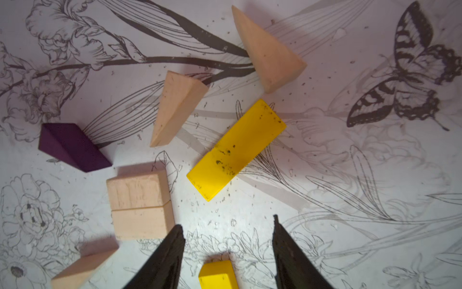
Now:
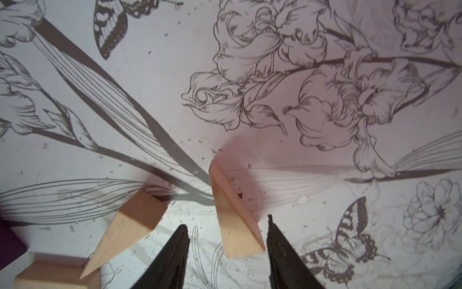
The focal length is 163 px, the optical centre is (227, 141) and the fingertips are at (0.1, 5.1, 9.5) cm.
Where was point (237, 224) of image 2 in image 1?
[268, 44]
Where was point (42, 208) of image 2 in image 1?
[117, 126]
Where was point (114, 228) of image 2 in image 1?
[167, 87]
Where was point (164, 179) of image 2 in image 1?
[200, 65]
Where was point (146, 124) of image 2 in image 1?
[177, 23]
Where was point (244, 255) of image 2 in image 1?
[285, 75]
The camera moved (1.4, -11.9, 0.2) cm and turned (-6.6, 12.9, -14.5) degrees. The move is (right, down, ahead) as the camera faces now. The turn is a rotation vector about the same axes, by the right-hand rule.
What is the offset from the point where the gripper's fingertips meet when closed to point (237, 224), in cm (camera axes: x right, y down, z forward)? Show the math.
In image 1: (268, 44)
Lens distortion: small
With the camera's turn undone = (268, 44) rotated by (6.6, -12.9, 14.5) degrees = (258, 32)
Parallax in y = 32 - 224 = -192 px
Pixels from centre = 32 - 141 = -109 px
Depth = (focal length * move down - pixels from centre * move ahead) / parallax = (163 * (-11.9) - (-109) * 0.2) / (-192) = (-1939.7 - (-21.8)) / (-192) = -1917.9 / (-192) = 10.0 cm
Right of the camera ≈ 0.6 cm
Down from the camera ≈ 4.7 cm
From the fingertips = (right, down, depth) - fingertips = (0.6, 4.7, 10.0) - (0.1, 5.1, 9.5) = (0.5, -0.4, 0.5) cm
Between the fingers? maybe
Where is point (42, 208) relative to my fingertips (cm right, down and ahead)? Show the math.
In image 1: (117, 126)
Lens distortion: small
With the camera's turn undone = (117, 126) rotated by (6.6, -12.9, 14.5) degrees = (61, 62)
Parallax in y = 62 - 208 = -146 px
Pixels from centre = 62 - 141 = -79 px
Depth = (focal length * move down - pixels from centre * move ahead) / parallax = (163 * (-11.9) - (-79) * 0.2) / (-146) = (-1939.7 - (-15.8)) / (-146) = -1923.9 / (-146) = 13.2 cm
Right of the camera ≈ -15.0 cm
Down from the camera ≈ 5.1 cm
From the fingertips = (right, down, depth) - fingertips = (-15.0, 5.1, 13.2) - (0.1, 5.1, 9.5) = (-15.1, 0.0, 3.7) cm
Between the fingers? no
